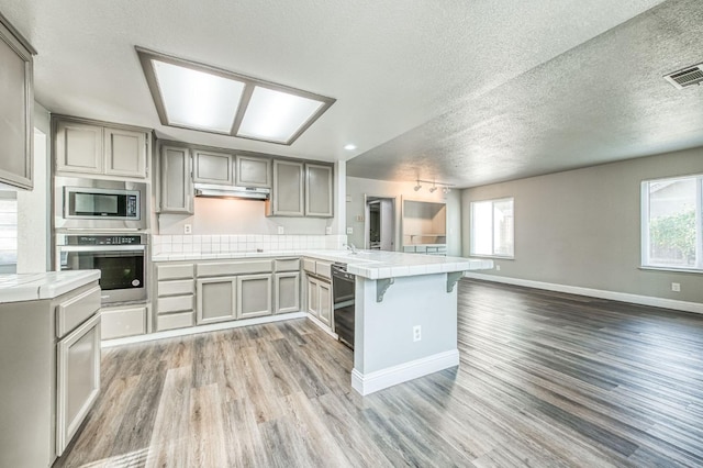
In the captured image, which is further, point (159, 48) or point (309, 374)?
point (309, 374)

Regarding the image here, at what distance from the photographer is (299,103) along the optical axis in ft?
8.10

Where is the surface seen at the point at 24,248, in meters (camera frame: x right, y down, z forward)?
(-2.69, 0.12, 2.34)

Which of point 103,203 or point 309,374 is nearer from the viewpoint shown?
point 309,374

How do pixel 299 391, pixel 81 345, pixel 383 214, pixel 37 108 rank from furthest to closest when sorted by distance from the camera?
1. pixel 383 214
2. pixel 37 108
3. pixel 299 391
4. pixel 81 345

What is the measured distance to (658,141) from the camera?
379cm

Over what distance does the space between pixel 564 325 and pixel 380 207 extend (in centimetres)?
431

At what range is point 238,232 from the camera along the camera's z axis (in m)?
3.99

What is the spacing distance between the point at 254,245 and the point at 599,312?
5.09 meters

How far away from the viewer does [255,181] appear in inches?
150

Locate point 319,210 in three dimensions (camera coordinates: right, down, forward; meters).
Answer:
(-0.49, -0.35, 4.25)

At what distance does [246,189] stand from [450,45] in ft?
9.60

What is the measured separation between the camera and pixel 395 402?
1921mm

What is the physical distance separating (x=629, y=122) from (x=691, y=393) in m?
2.75

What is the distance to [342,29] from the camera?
1559mm

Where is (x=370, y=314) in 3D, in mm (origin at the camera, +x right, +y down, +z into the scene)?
(139, 583, 2047)

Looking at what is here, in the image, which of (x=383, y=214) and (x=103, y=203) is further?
(x=383, y=214)

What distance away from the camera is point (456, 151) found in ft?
14.1

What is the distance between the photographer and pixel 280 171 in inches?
156

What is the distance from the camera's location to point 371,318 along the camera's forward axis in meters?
2.05

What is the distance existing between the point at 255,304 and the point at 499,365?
107 inches

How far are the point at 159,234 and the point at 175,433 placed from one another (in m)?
2.59

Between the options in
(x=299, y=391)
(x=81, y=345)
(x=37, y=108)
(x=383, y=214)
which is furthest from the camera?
(x=383, y=214)
